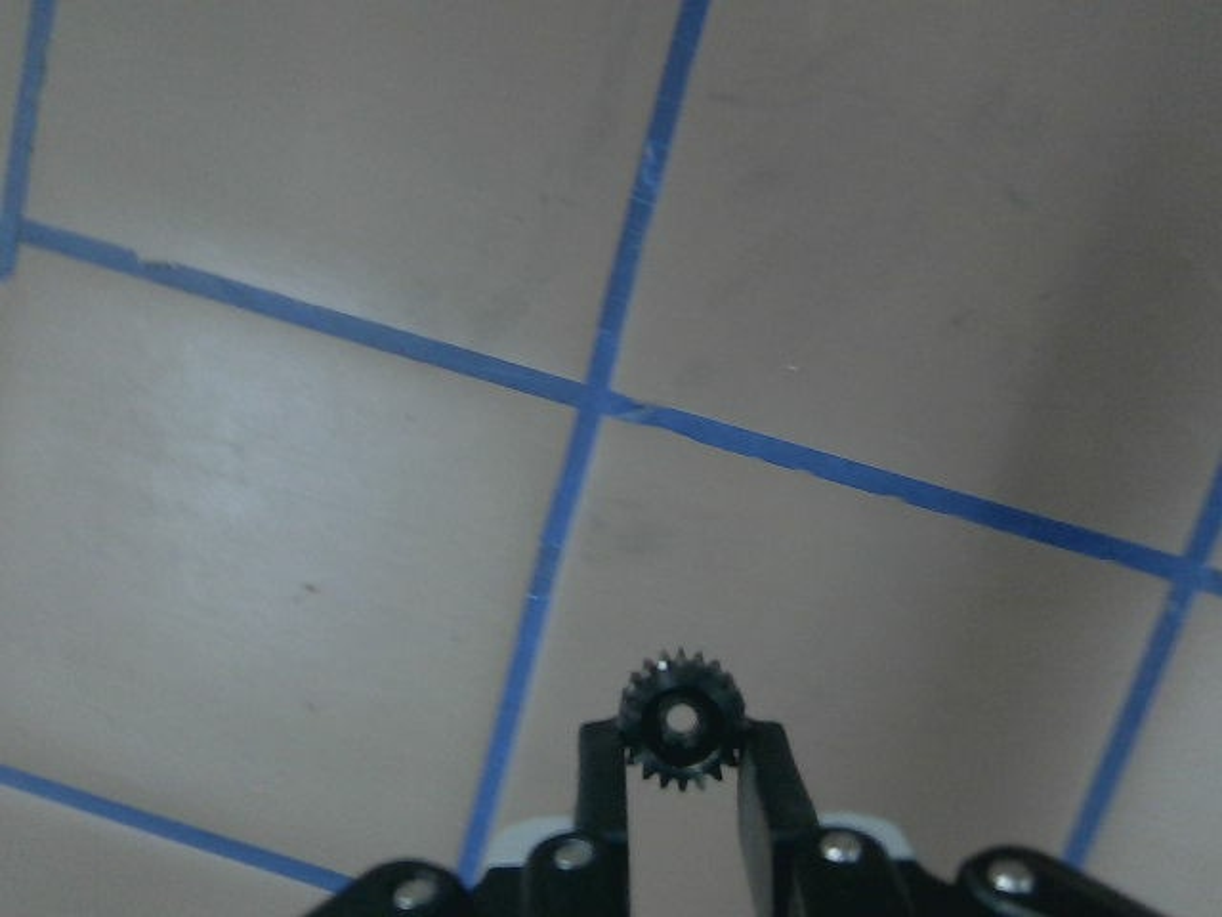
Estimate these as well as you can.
the small black bearing gear at x=680, y=721 grasp width (cm): 2
lens-to-small black bearing gear at x=680, y=721 distance (cm): 15
